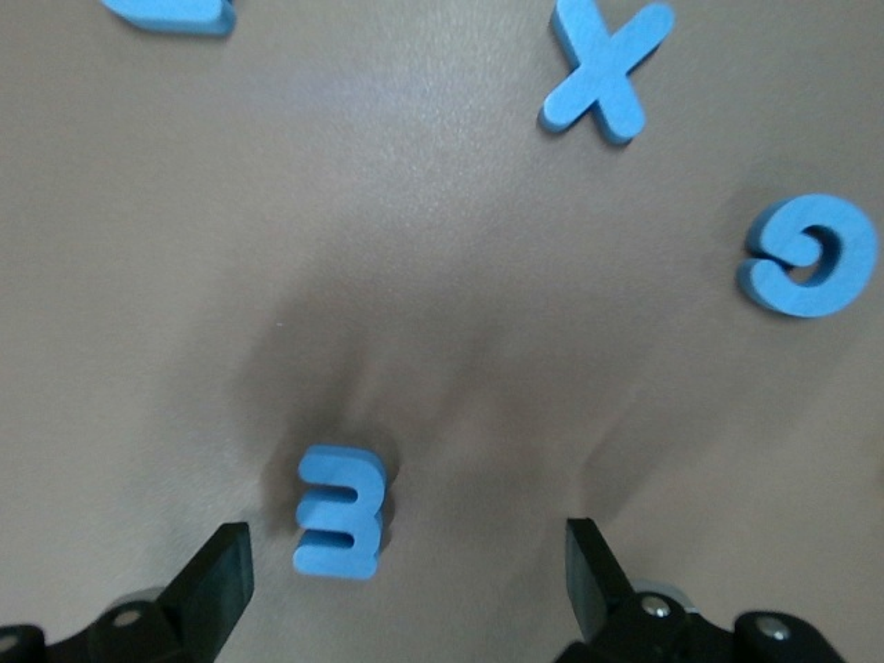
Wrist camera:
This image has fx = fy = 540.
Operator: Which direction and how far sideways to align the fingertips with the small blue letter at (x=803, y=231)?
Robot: Right: 10.6 cm.
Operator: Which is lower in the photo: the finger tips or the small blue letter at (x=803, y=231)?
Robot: The finger tips.
